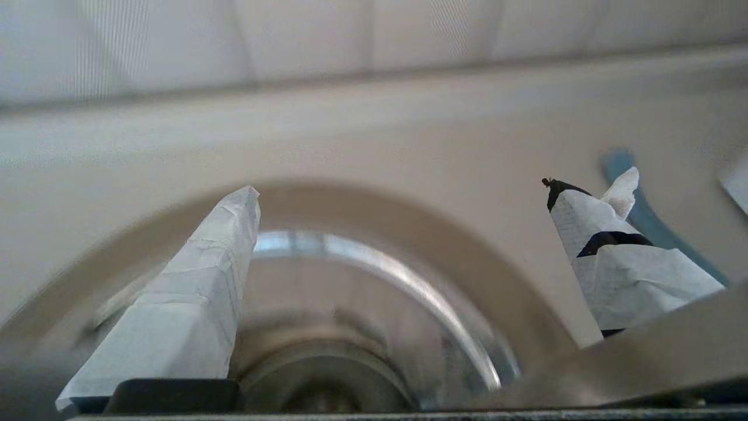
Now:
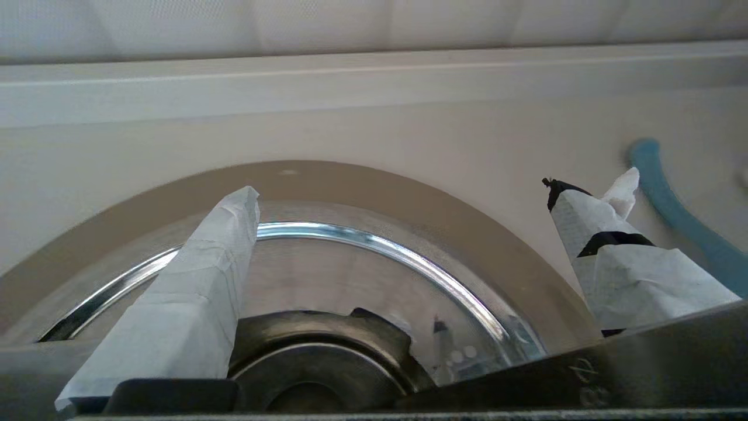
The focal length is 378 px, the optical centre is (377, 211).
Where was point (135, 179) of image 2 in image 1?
[152, 203]
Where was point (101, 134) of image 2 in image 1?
[124, 165]
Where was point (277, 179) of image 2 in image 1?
[270, 199]
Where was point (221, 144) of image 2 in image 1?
[223, 170]
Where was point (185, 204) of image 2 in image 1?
[192, 224]
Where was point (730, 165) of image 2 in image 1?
[701, 170]
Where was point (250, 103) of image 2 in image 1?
[248, 133]
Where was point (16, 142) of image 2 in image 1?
[56, 175]
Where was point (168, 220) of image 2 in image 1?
[177, 238]
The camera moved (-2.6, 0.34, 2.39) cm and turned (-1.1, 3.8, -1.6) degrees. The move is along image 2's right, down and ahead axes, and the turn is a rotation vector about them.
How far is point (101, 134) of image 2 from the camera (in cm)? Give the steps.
In image 1: (124, 165)
Lens distortion: small
Without the rotation = (124, 165) rotated by (1.1, -3.8, 1.6) degrees = (87, 147)
Shift in x = 87 - 101 = -14 px
Pixels from centre = 87 - 377 = -290 px
Depth = (focal length * move right - pixels from centre * move ahead) / shift = (378 * (-2.6) - (-290) * 2.39) / (-14) = (-982.8 - (-693.1)) / (-14) = -289.7 / (-14) = 20.7 cm
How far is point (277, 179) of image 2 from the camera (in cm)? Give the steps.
In image 1: (270, 199)
Lens distortion: small
Without the rotation = (270, 199) rotated by (1.1, -3.8, 1.6) degrees = (243, 188)
Shift in x = 243 - 277 = -34 px
Pixels from centre = 243 - 377 = -134 px
Depth = (focal length * move right - pixels from centre * move ahead) / shift = (378 * (-2.6) - (-134) * 2.39) / (-34) = (-982.8 - (-320.26)) / (-34) = -662.54 / (-34) = 19.5 cm
